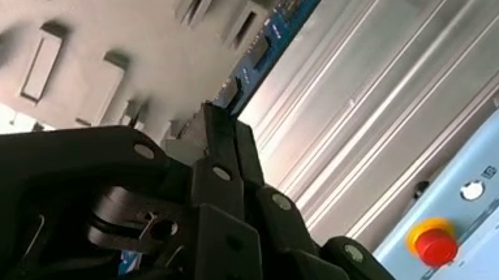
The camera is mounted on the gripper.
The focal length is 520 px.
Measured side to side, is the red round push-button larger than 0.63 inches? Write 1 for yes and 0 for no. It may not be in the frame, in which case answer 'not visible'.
1
